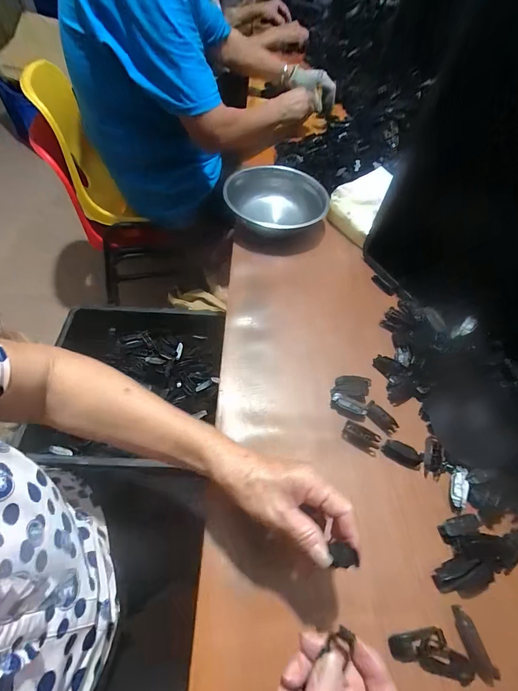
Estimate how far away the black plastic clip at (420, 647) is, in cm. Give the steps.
Edges: (390, 651), (445, 638)
True size ≈ 5.4 cm
Size in pixels = √((445 - 390)² + (651 - 638)²) = 57 px
Focal length ≈ 320 px
Distance = focal length · true size / size in pixels = 320 · 5.4 / 57 = 30.3 cm
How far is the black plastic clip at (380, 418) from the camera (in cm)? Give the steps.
Edges: (366, 405), (396, 431)
True size ≈ 5.4 cm
Size in pixels = √((396 - 366)² + (431 - 405)²) = 40 px
Distance = focal length · true size / size in pixels = 320 · 5.4 / 40 = 43.2 cm
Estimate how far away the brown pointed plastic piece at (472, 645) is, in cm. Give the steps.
Edges: (452, 605), (493, 684)
True size ≈ 8.6 cm
Size in pixels = √((493 - 452)² + (684 - 605)²) = 89 px
Distance = focal length · true size / size in pixels = 320 · 8.6 / 89 = 30.9 cm
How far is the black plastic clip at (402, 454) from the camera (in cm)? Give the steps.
Edges: (383, 444), (421, 463)
True size ≈ 5.5 cm
Size in pixels = √((421 - 383)² + (463 - 444)²) = 42 px
Distance = focal length · true size / size in pixels = 320 · 5.5 / 42 = 41.9 cm
